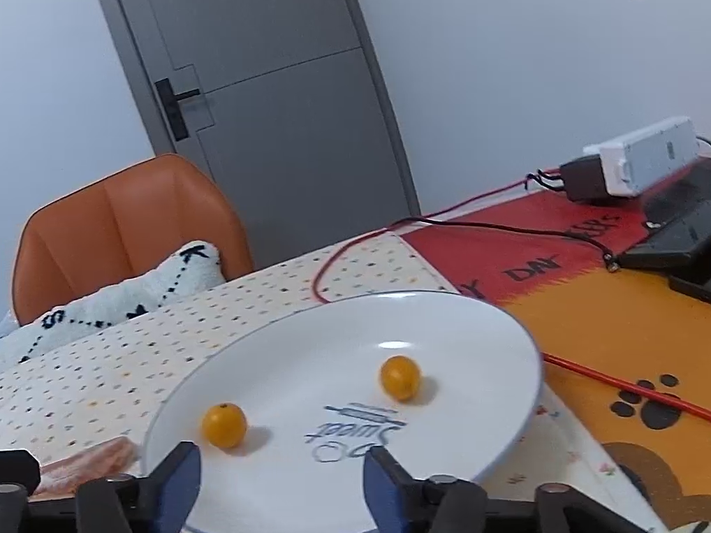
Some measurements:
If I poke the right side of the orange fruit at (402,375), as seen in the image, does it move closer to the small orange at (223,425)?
yes

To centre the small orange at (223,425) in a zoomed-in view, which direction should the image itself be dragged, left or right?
right

